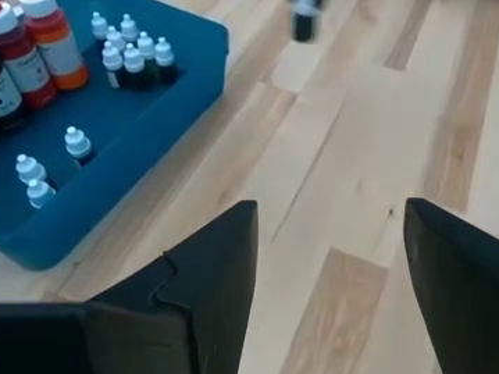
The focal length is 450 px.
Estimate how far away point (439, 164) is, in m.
0.406
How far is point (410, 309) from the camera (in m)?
0.319
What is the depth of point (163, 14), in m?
0.439
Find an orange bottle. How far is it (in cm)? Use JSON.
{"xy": [45, 15], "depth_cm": 38.8}
